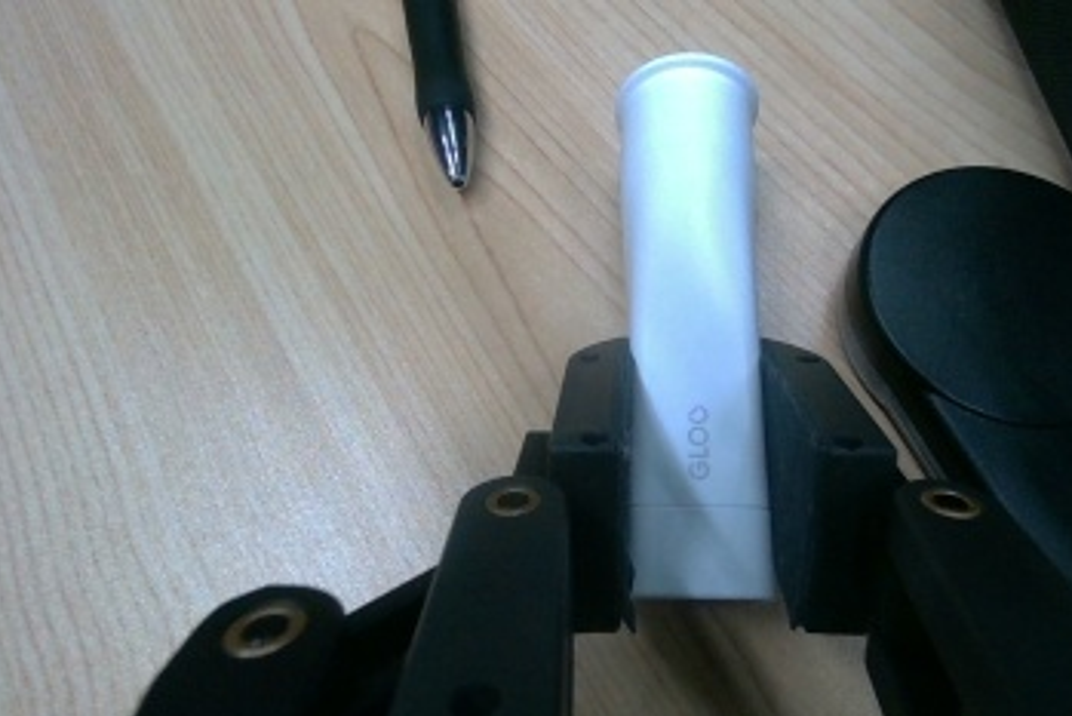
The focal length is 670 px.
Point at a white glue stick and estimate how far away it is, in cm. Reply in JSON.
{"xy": [689, 308], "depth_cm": 9.2}
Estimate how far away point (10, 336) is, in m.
0.121
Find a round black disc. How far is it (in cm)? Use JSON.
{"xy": [990, 290], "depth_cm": 10.7}
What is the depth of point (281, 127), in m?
0.141
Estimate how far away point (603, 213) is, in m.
0.133
